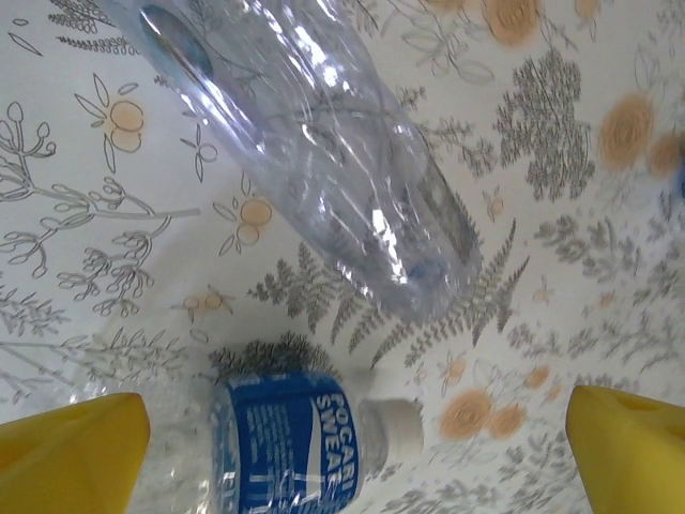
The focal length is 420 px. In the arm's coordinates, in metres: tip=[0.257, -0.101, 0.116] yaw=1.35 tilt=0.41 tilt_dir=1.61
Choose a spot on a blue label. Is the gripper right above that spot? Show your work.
Blue label: at (291, 460)
Spot straight below the gripper: (261, 263)
Gap right in the picture ≈ -0.006 m, ignoring height (the point only appears right of the landing spot because of the viewpoint)
Gap up in the picture ≈ -0.058 m
Picture right, in the arm's axes = (cos(yaw), sin(yaw)) = (cos(1.35), sin(1.35)) = (0.219, 0.976)
Picture up, in the arm's axes = (-sin(yaw), cos(yaw)) = (-0.976, 0.219)
Move = gap right · picture right + gap up · picture up = -0.006 · (0.219, 0.976) + (-0.058) · (-0.976, 0.219) = (0.055, -0.019) m
New position = tip + move = (0.257, -0.101) + (0.055, -0.019) = (0.312, -0.120) m
Distance to move = √(0.055² + (-0.019)²) = 0.058 m
Lined up (within 0.02 m)? 0.058 ≥ 0.02, so no
